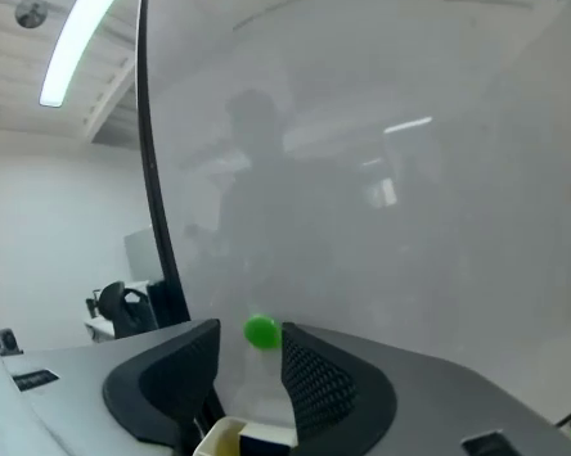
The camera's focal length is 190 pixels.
Between the surface at [271, 202] and the surface at [273, 50], what's the distance, in centimetres? A rough figure will do. Format: JSON

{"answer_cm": 14}

So how far away from us is the surface at [299, 392] in this picture, in centimetres? A rough figure will do. Format: JSON

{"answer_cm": 9}

Distance from camera: which is greater, the surface at [120, 95] or the surface at [228, 378]? Format: JSON

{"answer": "surface at [120, 95]"}

If you stretched a string from the surface at [228, 378] straight to the surface at [120, 95], how long would it be, in centimetres? A rough figure will do. Format: JSON

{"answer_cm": 247}

